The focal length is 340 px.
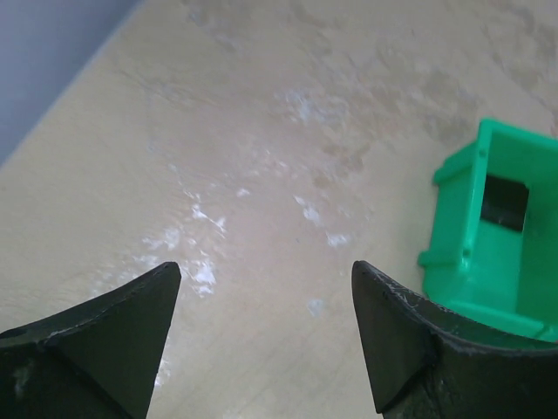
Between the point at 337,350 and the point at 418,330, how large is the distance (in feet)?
0.875

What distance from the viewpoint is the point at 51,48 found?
0.355 meters

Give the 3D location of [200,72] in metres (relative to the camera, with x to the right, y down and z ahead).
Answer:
(-0.092, -0.154, 0.371)

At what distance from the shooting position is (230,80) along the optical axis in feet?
1.220

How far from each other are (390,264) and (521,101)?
0.842ft

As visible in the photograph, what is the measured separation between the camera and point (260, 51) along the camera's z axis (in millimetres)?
382

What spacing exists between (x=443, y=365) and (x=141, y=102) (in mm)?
375

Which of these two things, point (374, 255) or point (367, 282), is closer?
point (367, 282)

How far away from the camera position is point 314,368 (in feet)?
1.046

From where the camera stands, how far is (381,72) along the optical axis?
1.275ft

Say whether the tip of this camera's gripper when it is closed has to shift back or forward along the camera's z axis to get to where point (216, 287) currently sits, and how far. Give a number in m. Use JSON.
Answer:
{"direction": "forward", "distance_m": 0.179}

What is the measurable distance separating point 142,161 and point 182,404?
23.6cm

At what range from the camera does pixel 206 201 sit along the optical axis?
1.125 feet

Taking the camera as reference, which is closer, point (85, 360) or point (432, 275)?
point (85, 360)

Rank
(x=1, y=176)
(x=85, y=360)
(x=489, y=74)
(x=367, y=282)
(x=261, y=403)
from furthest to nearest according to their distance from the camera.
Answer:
(x=489, y=74) → (x=1, y=176) → (x=261, y=403) → (x=367, y=282) → (x=85, y=360)

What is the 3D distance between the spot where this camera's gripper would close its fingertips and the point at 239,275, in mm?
190

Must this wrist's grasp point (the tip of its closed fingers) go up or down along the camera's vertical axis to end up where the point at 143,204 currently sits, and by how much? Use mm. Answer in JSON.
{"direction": "up", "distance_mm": 33}

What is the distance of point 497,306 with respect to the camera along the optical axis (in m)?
0.342

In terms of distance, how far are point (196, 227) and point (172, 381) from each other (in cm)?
14.4

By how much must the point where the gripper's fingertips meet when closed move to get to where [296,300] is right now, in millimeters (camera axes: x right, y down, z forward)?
(21, 61, 182)

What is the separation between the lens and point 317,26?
15.52 inches

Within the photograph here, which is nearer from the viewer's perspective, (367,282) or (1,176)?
(367,282)

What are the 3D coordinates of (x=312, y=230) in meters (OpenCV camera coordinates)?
(0.030, 0.018, 0.345)

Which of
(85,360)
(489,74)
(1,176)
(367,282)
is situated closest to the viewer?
(85,360)

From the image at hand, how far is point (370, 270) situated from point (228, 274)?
0.223 metres

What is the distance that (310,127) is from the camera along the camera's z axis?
368mm

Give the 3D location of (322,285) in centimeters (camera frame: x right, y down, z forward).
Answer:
(3.8, 7.2, 33.5)
